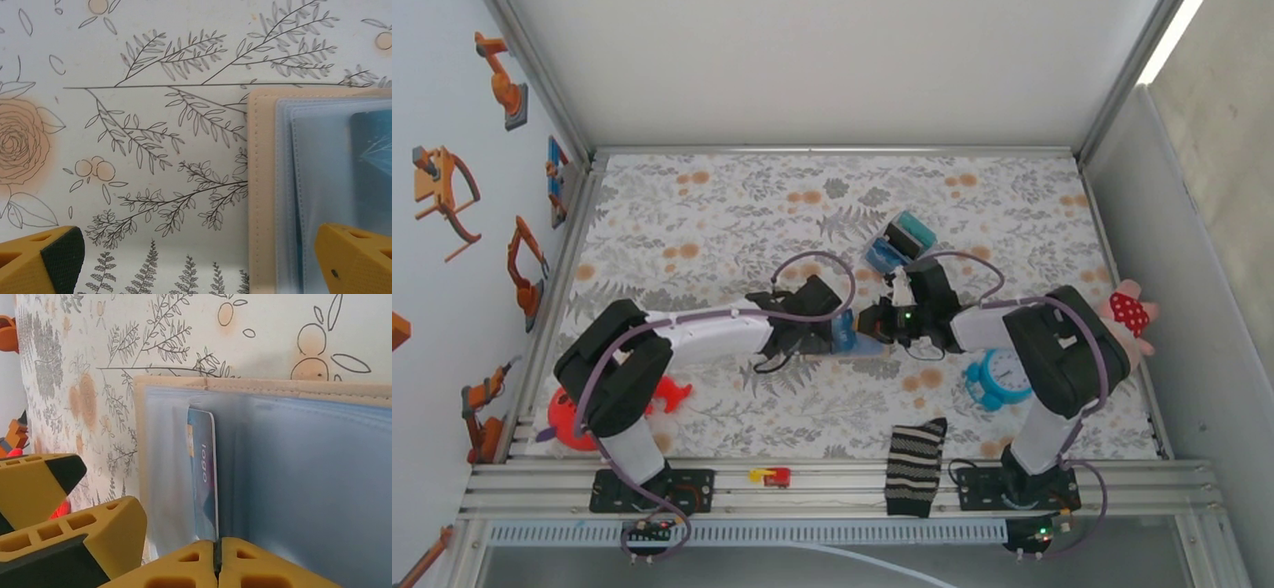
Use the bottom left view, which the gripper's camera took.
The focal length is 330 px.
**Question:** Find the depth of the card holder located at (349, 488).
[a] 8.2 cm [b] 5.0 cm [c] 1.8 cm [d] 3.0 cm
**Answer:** a

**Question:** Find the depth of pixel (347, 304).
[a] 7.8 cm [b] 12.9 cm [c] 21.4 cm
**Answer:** a

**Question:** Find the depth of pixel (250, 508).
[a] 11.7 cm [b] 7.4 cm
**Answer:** a

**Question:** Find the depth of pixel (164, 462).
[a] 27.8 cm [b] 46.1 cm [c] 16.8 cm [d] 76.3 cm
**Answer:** c

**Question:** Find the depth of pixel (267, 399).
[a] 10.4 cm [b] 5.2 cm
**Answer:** a

